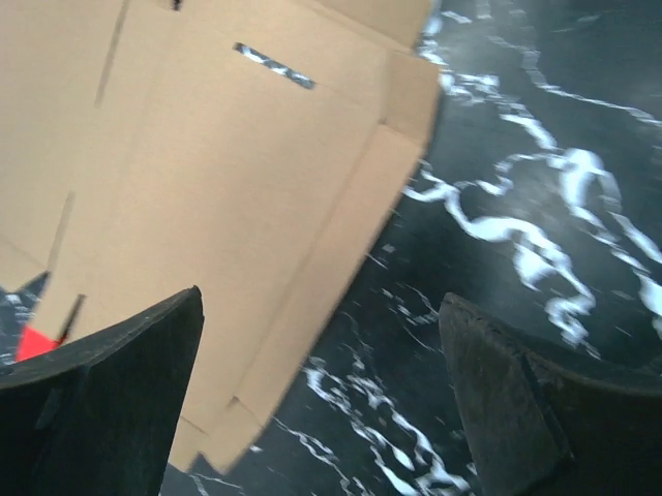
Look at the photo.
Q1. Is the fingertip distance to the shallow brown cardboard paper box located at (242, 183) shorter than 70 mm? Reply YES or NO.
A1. NO

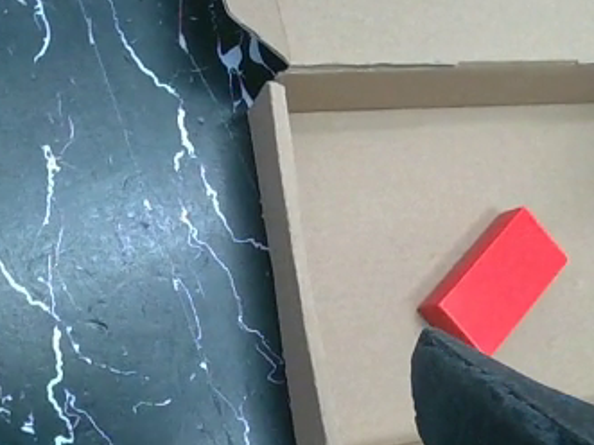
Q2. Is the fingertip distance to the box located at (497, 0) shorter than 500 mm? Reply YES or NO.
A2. YES

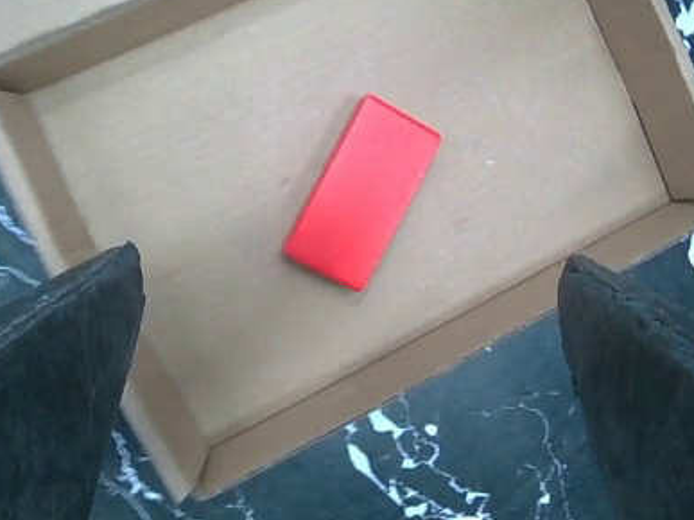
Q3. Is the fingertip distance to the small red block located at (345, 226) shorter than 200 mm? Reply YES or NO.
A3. YES

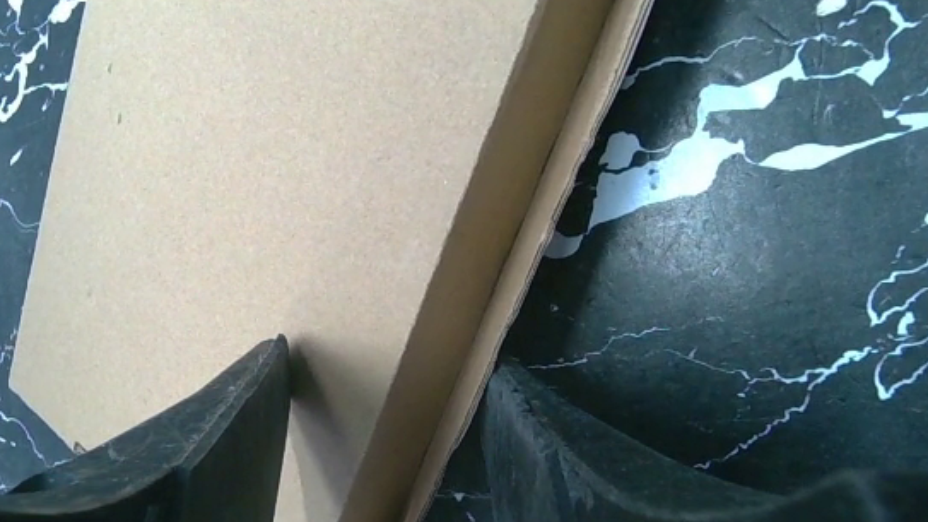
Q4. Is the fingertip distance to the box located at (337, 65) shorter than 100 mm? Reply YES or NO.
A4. YES

